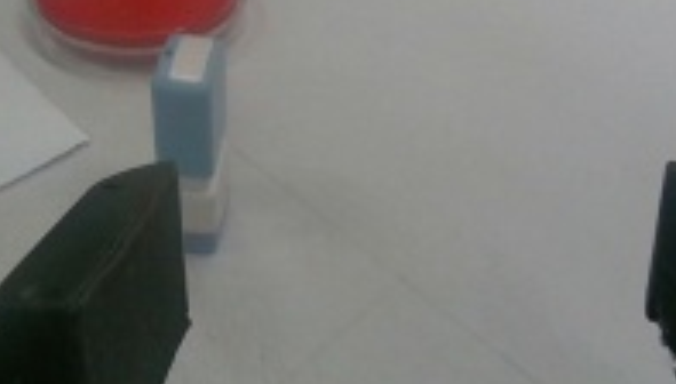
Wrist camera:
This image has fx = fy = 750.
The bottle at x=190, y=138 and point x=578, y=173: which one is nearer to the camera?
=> The bottle at x=190, y=138.
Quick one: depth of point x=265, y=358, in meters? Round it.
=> ~0.19 m.
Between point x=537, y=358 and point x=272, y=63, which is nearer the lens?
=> Point x=537, y=358.
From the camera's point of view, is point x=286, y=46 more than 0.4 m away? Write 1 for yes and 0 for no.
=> 0
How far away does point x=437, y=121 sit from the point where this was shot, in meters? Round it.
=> ~0.27 m.
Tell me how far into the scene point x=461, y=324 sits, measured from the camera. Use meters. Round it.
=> ~0.21 m.
